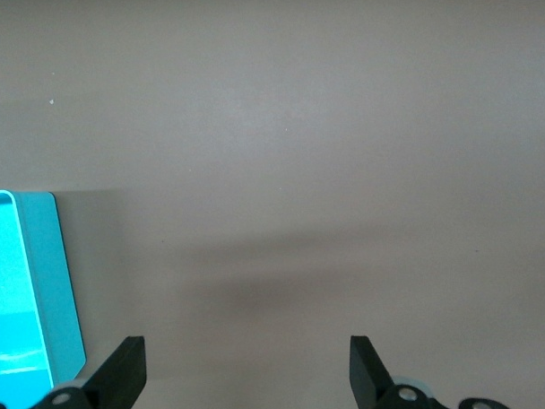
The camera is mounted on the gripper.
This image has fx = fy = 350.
**Camera distance of the teal tray at pixel column 57, row 289, in m?**
0.53

**Tell me the distance from the viewpoint to pixel column 47, row 234. Measure in m.**
0.52

**Camera-wise, pixel column 357, row 364 or pixel column 529, row 124, which is closer?**
pixel column 357, row 364

**What's the camera's distance to pixel column 78, row 274, in m?**
0.57

**Guess how far pixel column 423, row 247 is from the lens. Measure in m.**
0.58

